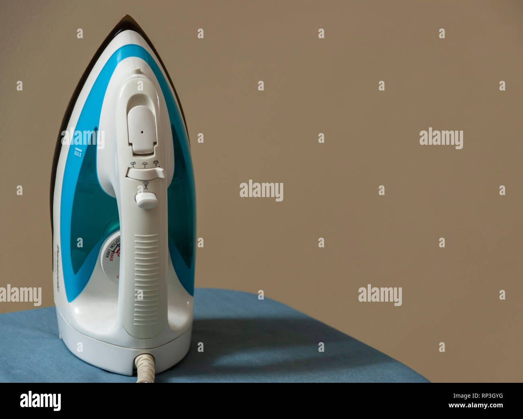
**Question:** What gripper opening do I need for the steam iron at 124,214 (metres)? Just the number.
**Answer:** 0.113

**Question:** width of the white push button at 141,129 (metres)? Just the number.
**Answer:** 0.021

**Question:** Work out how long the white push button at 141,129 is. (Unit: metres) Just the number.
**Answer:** 0.037

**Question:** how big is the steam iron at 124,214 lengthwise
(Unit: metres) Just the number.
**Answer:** 0.285

